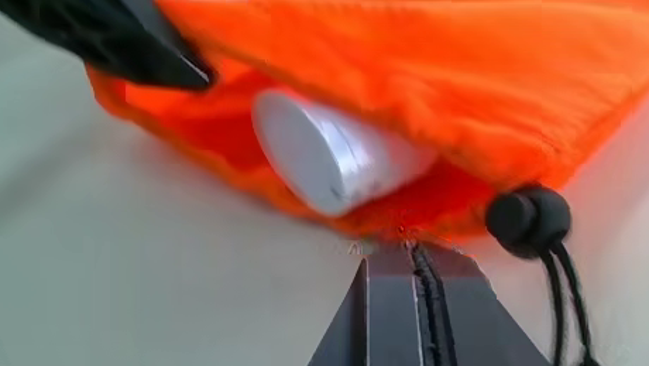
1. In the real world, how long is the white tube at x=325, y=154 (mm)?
40 millimeters
